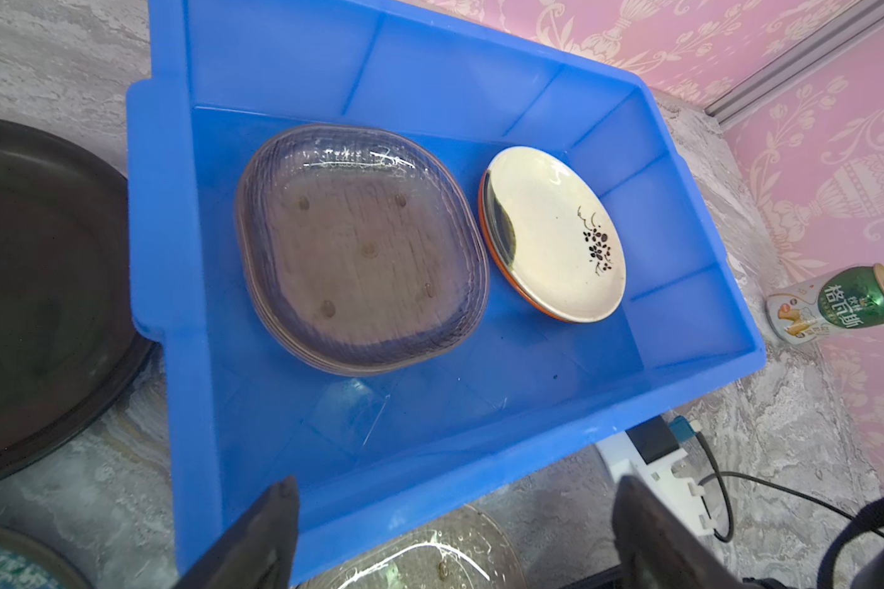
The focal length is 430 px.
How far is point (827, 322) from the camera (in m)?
0.484
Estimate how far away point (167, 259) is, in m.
0.139
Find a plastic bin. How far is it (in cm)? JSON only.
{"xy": [278, 48], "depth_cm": 23.5}
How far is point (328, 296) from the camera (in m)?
0.236
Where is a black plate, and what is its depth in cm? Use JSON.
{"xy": [1, 347], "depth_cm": 17.7}
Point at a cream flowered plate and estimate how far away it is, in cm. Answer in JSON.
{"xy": [547, 226], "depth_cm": 36.6}
